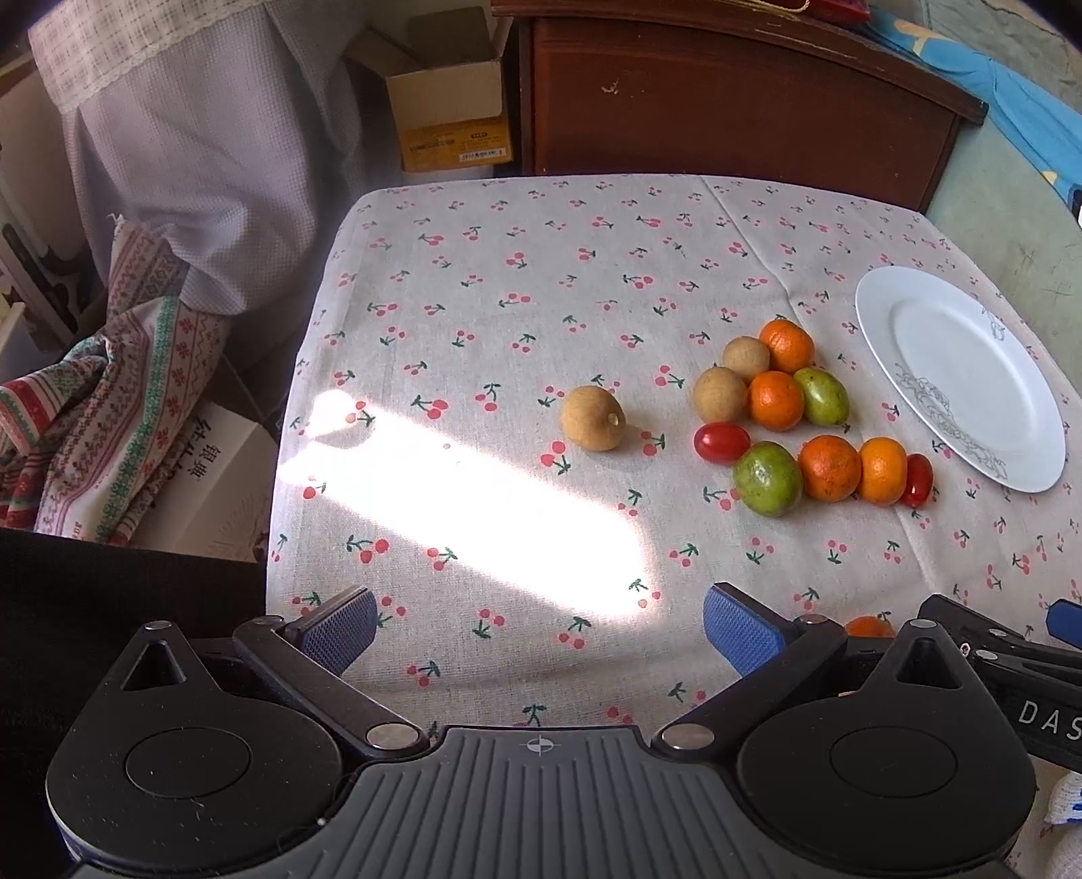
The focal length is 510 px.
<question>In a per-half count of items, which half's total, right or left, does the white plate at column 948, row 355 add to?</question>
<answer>right</answer>
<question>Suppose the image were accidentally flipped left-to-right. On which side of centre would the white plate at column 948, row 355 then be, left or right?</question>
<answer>left</answer>
